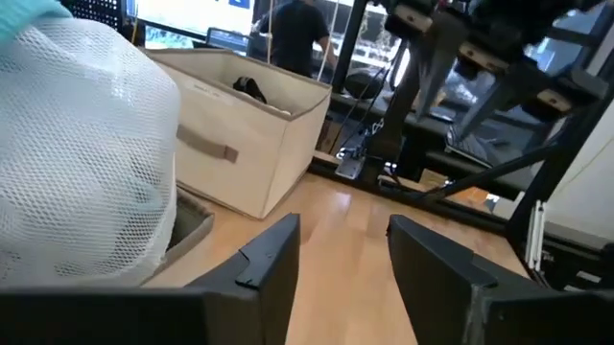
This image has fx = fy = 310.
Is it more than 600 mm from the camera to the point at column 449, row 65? no
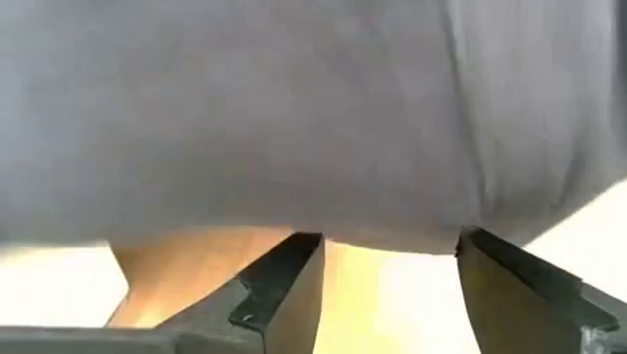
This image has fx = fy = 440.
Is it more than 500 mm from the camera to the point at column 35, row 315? no
